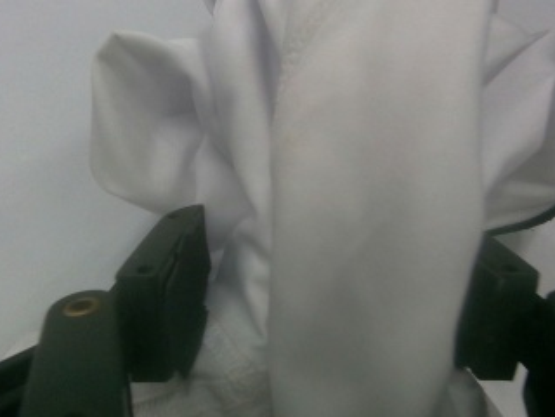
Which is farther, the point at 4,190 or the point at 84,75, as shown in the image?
the point at 84,75

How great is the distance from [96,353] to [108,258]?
77 millimetres

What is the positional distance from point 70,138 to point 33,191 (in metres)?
0.026

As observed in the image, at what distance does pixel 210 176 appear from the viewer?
107 millimetres

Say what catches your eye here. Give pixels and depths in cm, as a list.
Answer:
- cloth (373, 209): 6.7 cm

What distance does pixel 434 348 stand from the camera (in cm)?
6.5

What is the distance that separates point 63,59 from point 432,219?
0.577 feet

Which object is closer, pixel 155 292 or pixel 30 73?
pixel 155 292

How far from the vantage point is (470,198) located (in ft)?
0.218

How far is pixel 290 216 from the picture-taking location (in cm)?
7.2

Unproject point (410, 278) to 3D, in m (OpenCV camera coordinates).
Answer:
(0.023, 0.012, 0.065)

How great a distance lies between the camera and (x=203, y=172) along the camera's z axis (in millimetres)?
108

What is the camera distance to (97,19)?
0.184m

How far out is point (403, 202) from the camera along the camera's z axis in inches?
2.60

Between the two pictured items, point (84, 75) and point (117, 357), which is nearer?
point (117, 357)

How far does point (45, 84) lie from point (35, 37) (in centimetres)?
3.2

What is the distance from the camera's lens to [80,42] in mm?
175

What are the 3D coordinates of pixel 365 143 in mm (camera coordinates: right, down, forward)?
(16, -12, 68)
